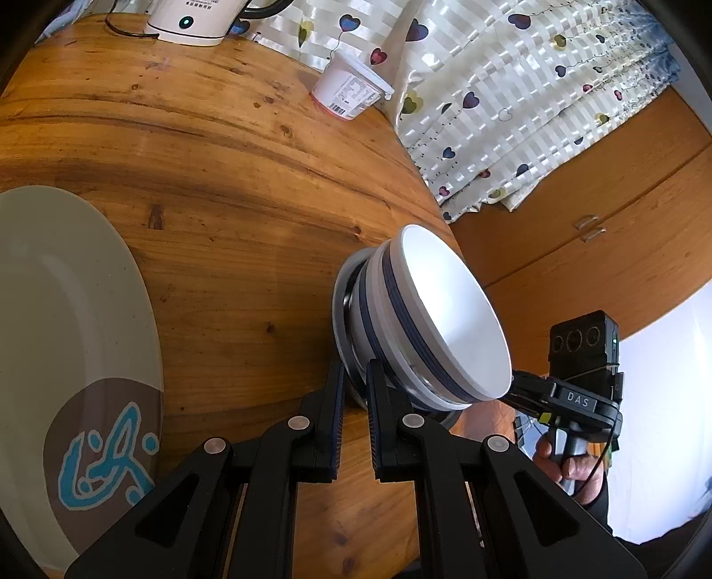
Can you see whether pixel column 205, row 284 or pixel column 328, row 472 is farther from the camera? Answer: pixel column 205, row 284
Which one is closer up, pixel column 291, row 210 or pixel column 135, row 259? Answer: pixel column 135, row 259
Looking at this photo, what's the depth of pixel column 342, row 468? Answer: roughly 13.9 centimeters
